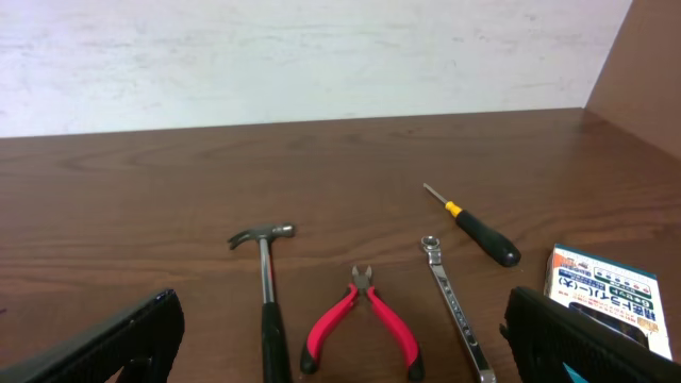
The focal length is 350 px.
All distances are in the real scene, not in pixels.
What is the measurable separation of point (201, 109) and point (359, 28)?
28.9 centimetres

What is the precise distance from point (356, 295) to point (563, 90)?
1.885 feet

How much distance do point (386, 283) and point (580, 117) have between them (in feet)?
1.759

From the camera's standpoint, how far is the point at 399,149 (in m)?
0.520

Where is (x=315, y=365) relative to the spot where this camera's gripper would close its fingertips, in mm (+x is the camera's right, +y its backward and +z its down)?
(-15, -150, 90)

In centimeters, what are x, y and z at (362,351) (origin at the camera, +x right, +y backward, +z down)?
(1.9, -25.8, 12.1)

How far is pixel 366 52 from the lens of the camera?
55.1 centimetres

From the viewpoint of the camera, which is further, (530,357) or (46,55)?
(46,55)

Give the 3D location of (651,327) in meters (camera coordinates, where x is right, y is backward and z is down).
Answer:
(0.228, -0.248, 0.099)

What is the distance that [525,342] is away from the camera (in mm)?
86

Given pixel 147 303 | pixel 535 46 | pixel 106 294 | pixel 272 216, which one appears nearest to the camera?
pixel 147 303

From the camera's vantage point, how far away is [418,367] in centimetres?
24.1

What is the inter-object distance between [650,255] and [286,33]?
20.64 inches

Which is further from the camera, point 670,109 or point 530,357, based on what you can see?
point 670,109

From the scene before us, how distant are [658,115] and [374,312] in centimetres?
54.5

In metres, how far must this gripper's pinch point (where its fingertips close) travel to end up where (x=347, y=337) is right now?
0.192

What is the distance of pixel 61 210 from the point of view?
40.8 centimetres

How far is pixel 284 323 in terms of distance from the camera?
0.916ft

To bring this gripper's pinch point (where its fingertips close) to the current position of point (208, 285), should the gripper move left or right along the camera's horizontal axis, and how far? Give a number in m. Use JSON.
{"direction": "left", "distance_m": 0.117}

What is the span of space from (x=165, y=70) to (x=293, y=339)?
0.469m

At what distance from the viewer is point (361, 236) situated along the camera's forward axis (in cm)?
36.4

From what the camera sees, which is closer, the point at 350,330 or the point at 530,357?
the point at 530,357

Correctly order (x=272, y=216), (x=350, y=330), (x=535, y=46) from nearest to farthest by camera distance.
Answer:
(x=350, y=330)
(x=272, y=216)
(x=535, y=46)

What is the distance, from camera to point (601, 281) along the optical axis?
0.281 metres

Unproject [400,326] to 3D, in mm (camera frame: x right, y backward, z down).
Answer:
(49, -266, 105)

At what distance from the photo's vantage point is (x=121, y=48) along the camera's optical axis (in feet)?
1.687

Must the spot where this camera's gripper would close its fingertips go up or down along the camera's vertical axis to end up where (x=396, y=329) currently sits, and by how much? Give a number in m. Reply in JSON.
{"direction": "down", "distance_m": 0.072}
